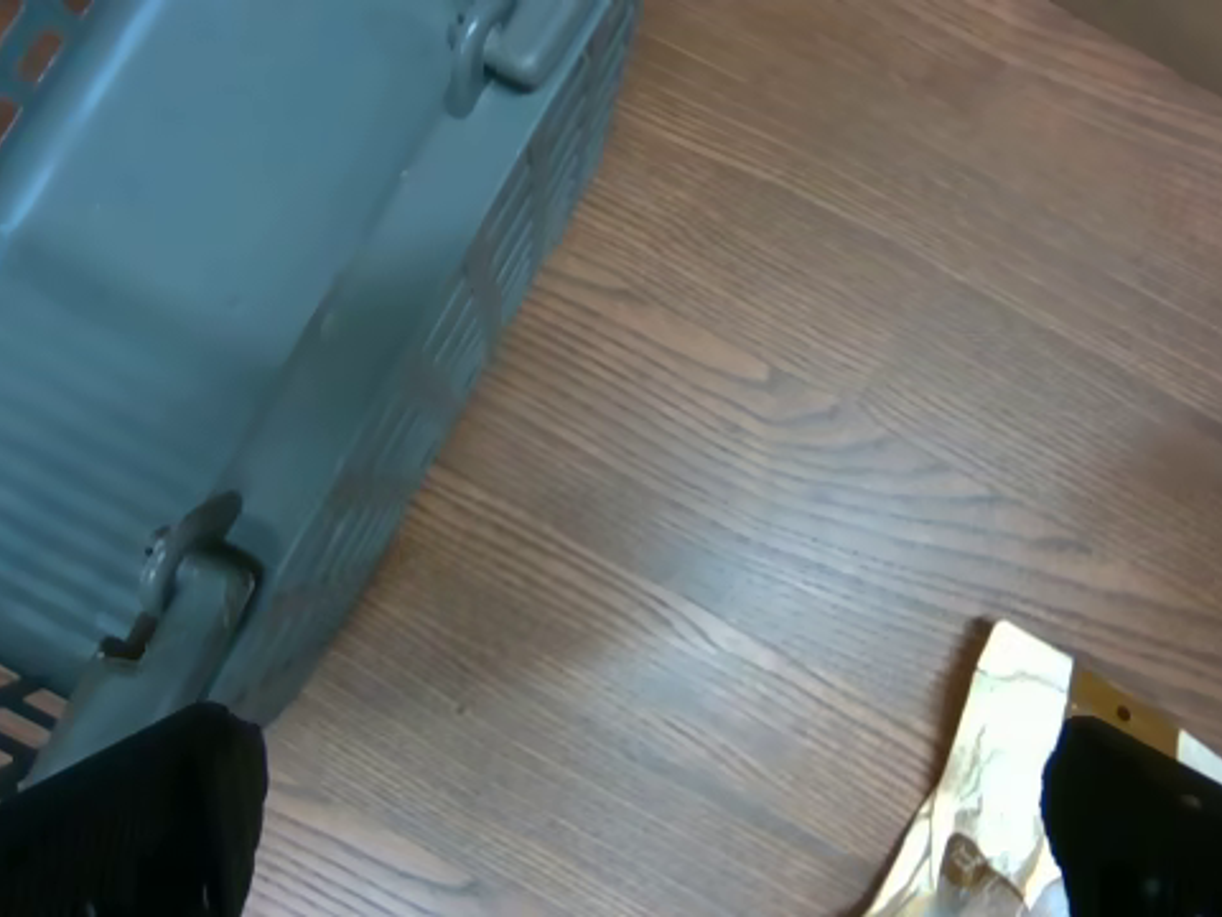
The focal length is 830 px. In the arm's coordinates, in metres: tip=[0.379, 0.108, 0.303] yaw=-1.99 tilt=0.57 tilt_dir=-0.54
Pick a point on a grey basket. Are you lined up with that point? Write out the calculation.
Grey basket: at (212, 281)
Spot straight below the gripper: (593, 597)
Offset right in the image ≈ -0.187 m
Offset up in the image ≈ 0.150 m
Image right, in the arm's axes = (cos(yaw), sin(yaw)) = (cos(-1.99), sin(-1.99)) = (-0.407, -0.913)
Image up, in the arm's axes = (-sin(yaw), cos(yaw)) = (0.913, -0.407)
Move = offset right * image right + offset up * image up = -0.187 * (-0.407, -0.913) + 0.150 * (0.913, -0.407) = (0.213, 0.110) m
Goal = tip + move = (0.379, 0.108) + (0.213, 0.110) = (0.592, 0.218) m
Length of the move = sqrt(0.213^2 + 0.110^2) = 0.240 m
Lined up (within 0.02 m)? 0.240 >= 0.02, so no
